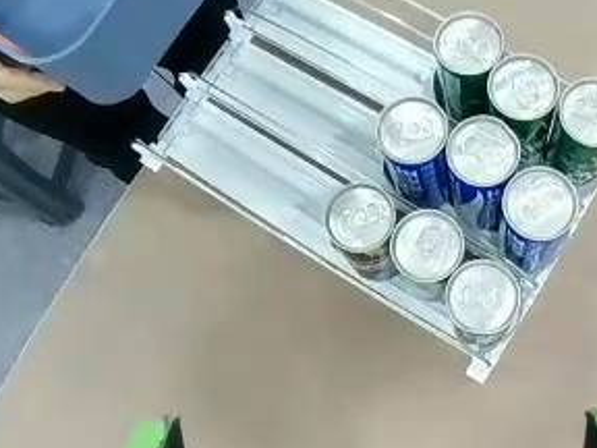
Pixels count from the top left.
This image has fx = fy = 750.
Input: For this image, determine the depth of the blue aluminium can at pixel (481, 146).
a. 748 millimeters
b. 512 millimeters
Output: b
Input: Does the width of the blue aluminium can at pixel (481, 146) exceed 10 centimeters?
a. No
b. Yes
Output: a
